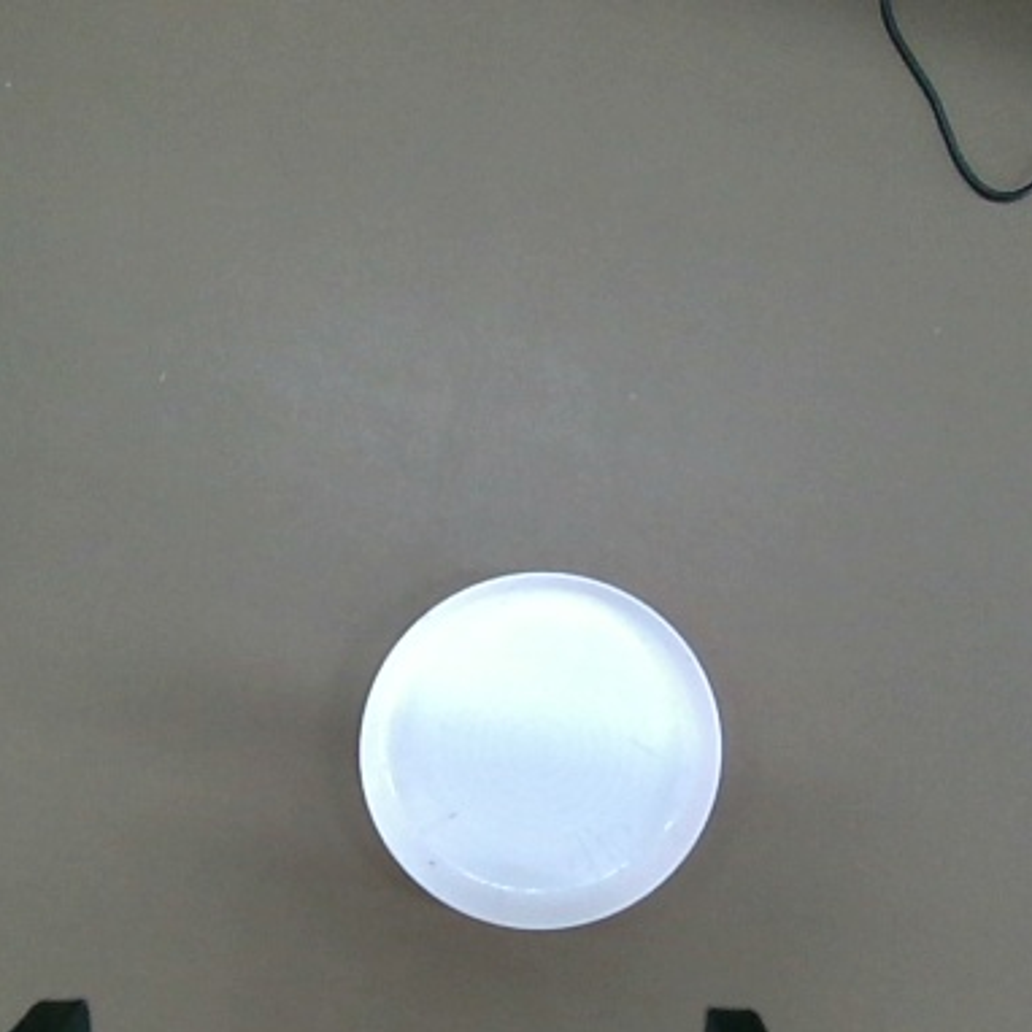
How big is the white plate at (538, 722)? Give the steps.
Real size ≈ 18.6 cm
Opposite edges: (360, 751), (719, 751)
Size in pixels = 719 − 360 = 359 px
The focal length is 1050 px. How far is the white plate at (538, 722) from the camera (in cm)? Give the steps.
Distance from the camera = focal length × real size ÷ size in pixels = 1050 × 18.6 ÷ 359 = 54.4 cm
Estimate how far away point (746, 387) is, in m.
0.538
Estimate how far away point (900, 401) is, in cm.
53.9
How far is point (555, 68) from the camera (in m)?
0.523
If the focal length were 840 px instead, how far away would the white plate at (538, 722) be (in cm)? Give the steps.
Distance from the camera = focal length × real size ÷ size in pixels = 840 × 18.6 ÷ 359 = 43.5 cm
